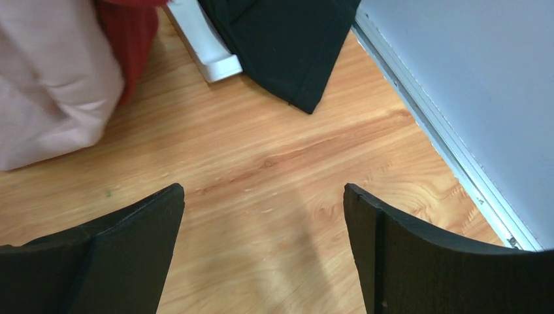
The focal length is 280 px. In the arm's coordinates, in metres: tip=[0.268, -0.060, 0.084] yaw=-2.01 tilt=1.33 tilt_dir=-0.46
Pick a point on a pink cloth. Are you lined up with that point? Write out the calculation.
Pink cloth: at (60, 71)
Going straight down, the gripper lands at: (258, 223)
Error right in the image ≈ -0.088 m
Error up in the image ≈ 0.035 m
Image right, in the arm's axes = (cos(yaw), sin(yaw)) = (cos(-2.01), sin(-2.01)) = (-0.425, -0.905)
Image up, in the arm's axes = (-sin(yaw), cos(yaw)) = (0.905, -0.425)
Move = error right × image right + error up × image up = -0.088 × (-0.425, -0.905) + 0.035 × (0.905, -0.425) = (0.069, 0.065) m
Target = tip + move = (0.268, -0.060) + (0.069, 0.065) = (0.337, 0.005) m
Distance to move = √(0.069² + 0.065²) = 0.095 m
Lined up (within 0.02 m)? 0.095 ≥ 0.02, so no
